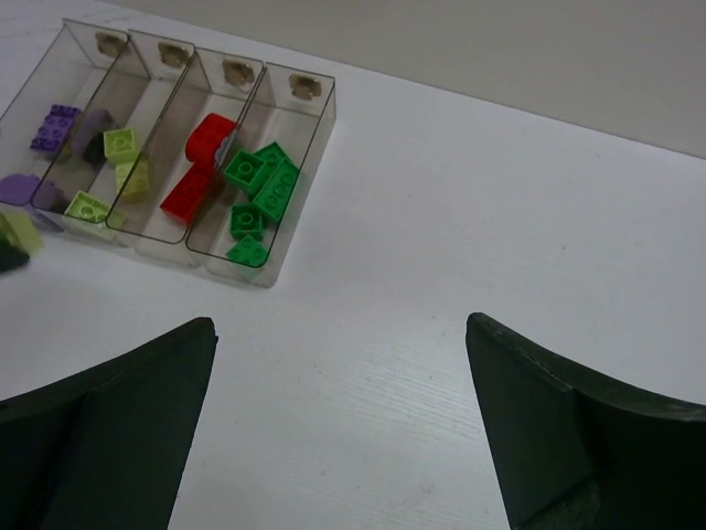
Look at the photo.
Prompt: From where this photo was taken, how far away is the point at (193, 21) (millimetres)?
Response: 563 millimetres

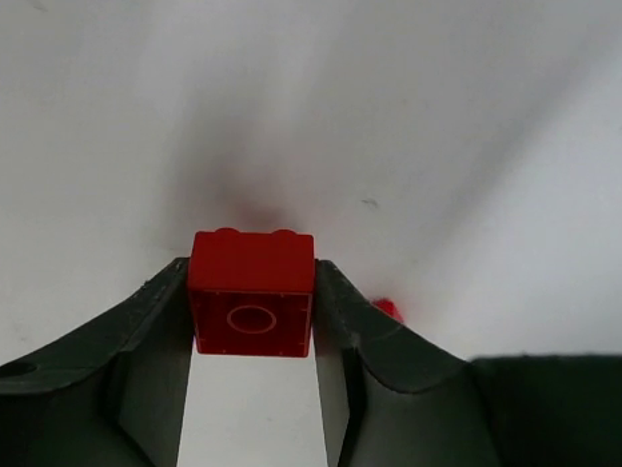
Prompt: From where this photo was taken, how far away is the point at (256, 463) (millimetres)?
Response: 276 millimetres

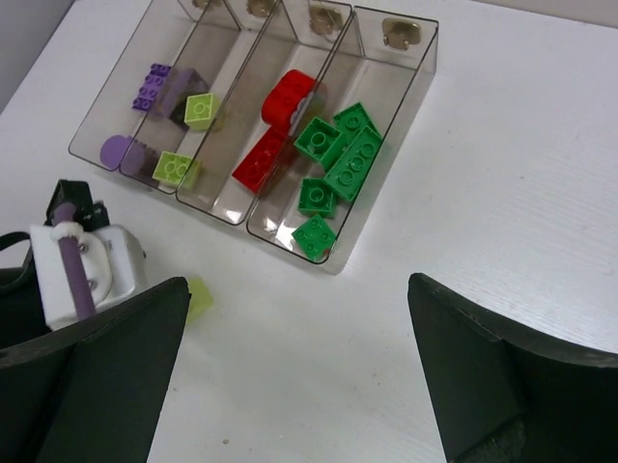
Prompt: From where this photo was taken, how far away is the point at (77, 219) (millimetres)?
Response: 196 millimetres

